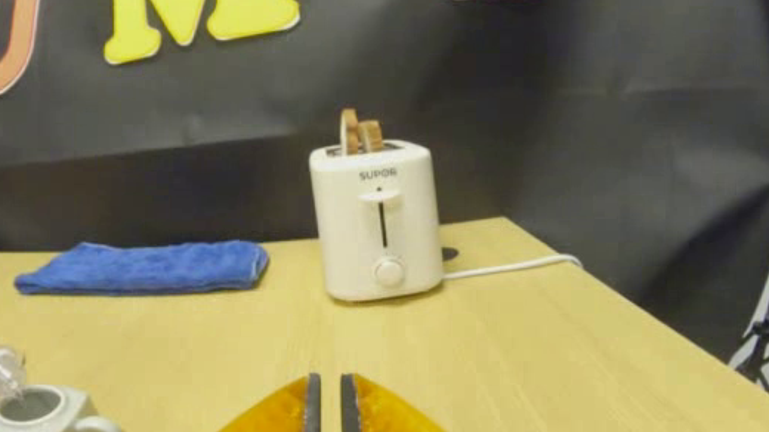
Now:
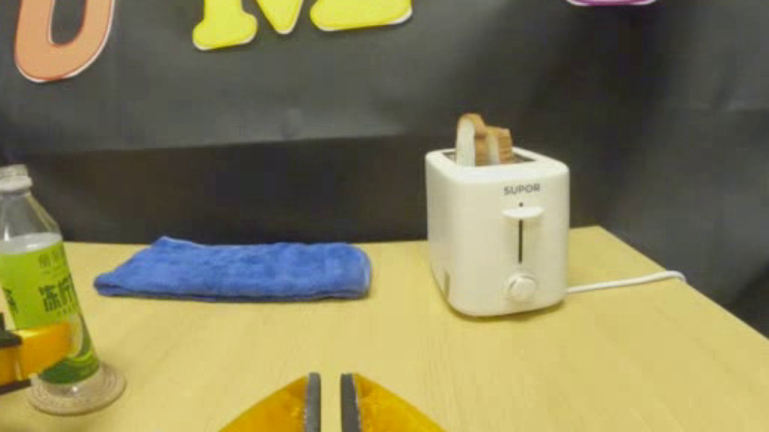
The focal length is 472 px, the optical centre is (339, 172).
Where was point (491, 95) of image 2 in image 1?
[377, 92]
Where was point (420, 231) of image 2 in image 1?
[314, 226]
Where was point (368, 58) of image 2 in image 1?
[261, 63]
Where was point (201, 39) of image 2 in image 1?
[112, 54]
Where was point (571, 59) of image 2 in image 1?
[458, 53]
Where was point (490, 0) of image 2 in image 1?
[372, 1]
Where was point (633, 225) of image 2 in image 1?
[537, 214]
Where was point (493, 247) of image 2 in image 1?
[357, 233]
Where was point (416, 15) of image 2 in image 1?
[304, 20]
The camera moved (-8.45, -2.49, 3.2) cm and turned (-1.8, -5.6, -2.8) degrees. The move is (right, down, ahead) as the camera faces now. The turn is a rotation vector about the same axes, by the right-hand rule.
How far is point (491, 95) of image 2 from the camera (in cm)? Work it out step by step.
Match in image 1: (377, 92)
Lens distortion: too large to triangulate
Depth by eye ≈ 62.7 cm
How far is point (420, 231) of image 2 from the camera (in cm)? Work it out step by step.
Match in image 1: (314, 226)
Lens distortion: too large to triangulate
Depth by eye ≈ 70.1 cm
